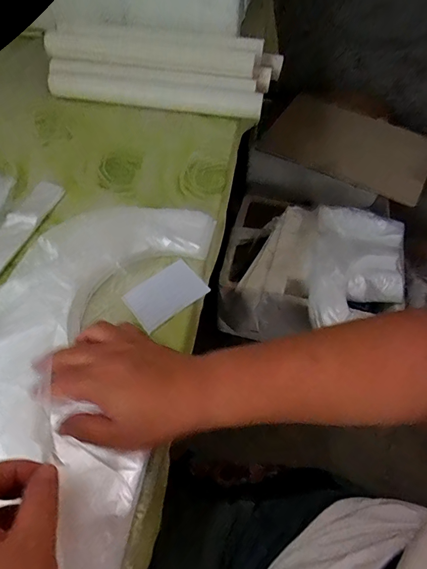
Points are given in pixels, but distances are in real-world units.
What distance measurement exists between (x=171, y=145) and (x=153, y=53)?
0.17 metres

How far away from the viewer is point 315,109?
1.14m

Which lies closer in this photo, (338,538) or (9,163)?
(338,538)

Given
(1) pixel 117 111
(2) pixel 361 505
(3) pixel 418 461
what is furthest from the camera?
(1) pixel 117 111

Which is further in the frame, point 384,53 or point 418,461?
point 384,53

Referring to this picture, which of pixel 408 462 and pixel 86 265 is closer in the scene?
pixel 86 265

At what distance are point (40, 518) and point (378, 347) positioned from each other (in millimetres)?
273

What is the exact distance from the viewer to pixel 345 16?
3.042ft

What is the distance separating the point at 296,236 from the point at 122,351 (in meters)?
0.68

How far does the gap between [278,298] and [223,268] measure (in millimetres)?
156

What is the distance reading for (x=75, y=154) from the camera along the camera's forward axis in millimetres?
545

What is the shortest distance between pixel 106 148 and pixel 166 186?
12.1cm

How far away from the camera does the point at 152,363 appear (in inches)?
11.58

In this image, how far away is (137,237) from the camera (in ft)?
1.43

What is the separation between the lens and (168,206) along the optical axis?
0.50 metres

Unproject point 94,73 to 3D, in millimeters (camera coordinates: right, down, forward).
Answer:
(-200, -354, 597)

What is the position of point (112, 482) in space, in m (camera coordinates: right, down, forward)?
(-0.084, 0.165, 0.297)

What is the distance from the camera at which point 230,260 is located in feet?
2.95

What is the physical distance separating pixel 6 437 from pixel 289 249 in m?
0.71

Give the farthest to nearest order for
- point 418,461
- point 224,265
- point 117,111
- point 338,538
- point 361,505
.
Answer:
point 224,265 > point 117,111 > point 418,461 > point 361,505 > point 338,538

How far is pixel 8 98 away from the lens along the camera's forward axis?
1.912ft

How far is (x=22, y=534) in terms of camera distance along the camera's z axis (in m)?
0.21

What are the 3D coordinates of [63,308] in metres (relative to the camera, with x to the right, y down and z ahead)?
(-0.158, 0.025, 0.375)
